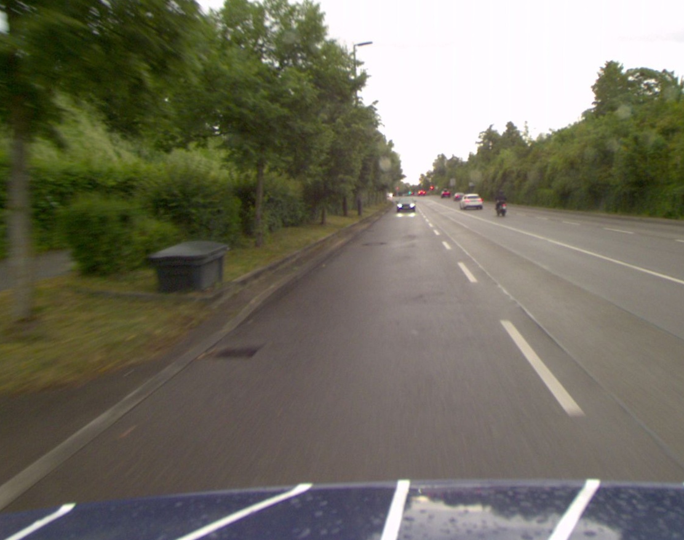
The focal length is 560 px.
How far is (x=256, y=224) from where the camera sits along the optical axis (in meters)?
14.0

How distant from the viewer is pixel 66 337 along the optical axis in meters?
6.56

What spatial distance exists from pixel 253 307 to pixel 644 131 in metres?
29.6

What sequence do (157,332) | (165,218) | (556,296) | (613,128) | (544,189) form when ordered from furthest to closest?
(544,189) → (613,128) → (165,218) → (556,296) → (157,332)

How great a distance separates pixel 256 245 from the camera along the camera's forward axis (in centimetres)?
1401

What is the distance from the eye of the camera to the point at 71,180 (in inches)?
524

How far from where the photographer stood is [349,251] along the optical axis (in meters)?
17.3

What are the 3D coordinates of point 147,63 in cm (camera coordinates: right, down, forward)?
(-175, -191, 516)

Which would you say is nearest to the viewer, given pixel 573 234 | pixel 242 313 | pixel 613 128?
pixel 242 313

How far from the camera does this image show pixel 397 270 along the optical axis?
1237cm

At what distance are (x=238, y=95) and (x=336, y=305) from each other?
5553 mm

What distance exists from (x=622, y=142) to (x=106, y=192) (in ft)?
78.3

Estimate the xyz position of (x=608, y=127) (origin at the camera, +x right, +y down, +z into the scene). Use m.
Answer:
(17.68, -9.38, 34.38)

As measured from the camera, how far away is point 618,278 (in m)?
9.99

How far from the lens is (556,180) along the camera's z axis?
40.5 m

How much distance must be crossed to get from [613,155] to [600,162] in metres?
0.89

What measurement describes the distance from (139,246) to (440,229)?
1808 centimetres

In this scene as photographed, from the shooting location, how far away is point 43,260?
1176 cm

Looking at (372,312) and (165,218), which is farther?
(165,218)

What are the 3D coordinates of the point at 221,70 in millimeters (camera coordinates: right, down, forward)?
(-2411, -4106, 11395)

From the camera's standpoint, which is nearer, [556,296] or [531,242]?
[556,296]

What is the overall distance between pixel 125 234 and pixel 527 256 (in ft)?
31.3

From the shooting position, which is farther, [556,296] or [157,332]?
[556,296]
